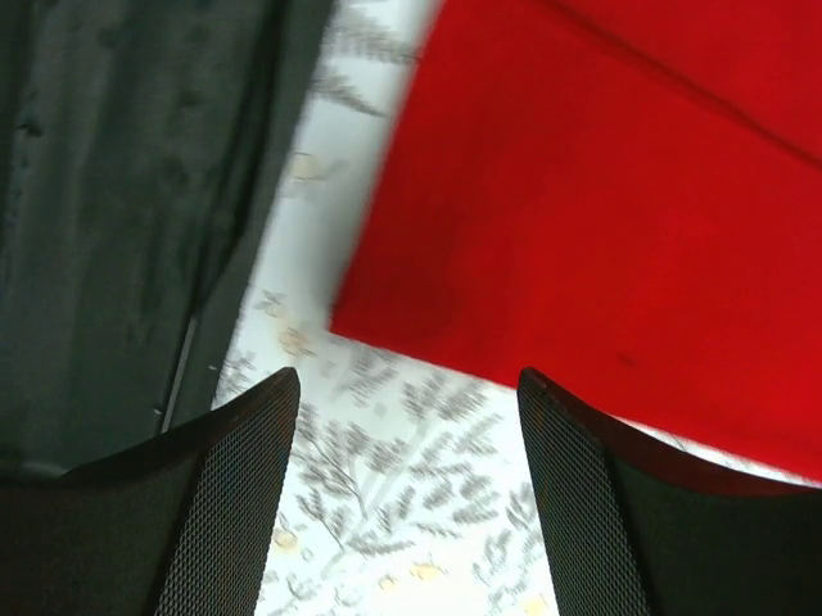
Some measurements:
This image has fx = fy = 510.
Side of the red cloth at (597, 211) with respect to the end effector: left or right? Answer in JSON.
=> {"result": "right"}
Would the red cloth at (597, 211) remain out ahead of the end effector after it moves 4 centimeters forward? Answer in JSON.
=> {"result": true}
